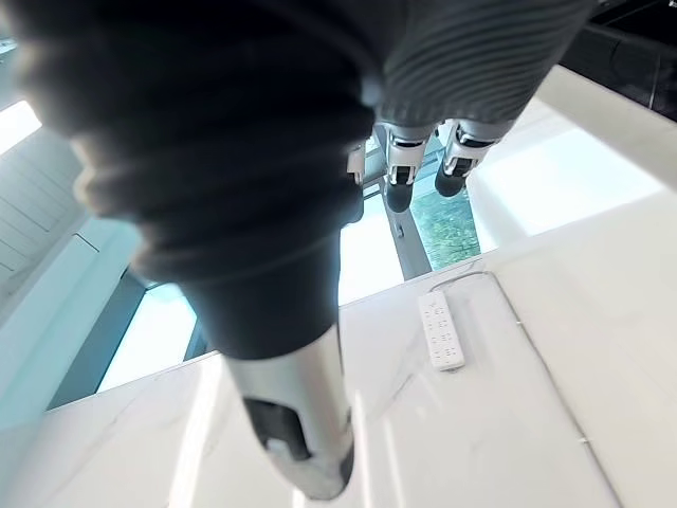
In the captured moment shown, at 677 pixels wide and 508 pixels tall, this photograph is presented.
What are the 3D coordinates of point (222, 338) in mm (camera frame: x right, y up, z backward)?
(-21, -14, -62)

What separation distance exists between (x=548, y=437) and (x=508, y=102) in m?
0.70

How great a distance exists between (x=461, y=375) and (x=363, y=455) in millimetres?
283

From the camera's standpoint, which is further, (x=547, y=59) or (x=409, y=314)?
(x=409, y=314)

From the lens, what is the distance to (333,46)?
5.3 cm

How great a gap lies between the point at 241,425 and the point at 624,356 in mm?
922

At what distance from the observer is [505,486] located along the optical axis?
1.864 feet

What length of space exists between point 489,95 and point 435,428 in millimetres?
729

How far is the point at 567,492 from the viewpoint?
52.7cm

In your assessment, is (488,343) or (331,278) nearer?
(331,278)

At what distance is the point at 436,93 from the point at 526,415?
2.358 feet

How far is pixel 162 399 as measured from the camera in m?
1.11

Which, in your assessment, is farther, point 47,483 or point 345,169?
point 47,483

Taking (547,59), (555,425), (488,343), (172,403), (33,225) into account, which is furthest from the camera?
(33,225)

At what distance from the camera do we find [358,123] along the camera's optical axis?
6.1 cm

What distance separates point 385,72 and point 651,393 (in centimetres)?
80.9

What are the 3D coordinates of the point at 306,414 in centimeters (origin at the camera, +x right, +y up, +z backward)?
(-0.5, -3.1, -6.7)

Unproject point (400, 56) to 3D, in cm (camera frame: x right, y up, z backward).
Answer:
(1.5, 4.6, -7.0)

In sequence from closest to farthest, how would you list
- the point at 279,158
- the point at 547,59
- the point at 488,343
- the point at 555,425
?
the point at 279,158
the point at 547,59
the point at 555,425
the point at 488,343

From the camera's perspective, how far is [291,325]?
0.200 feet

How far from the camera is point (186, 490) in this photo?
85.1 cm

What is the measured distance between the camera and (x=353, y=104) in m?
0.06

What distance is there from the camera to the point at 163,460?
0.95 meters
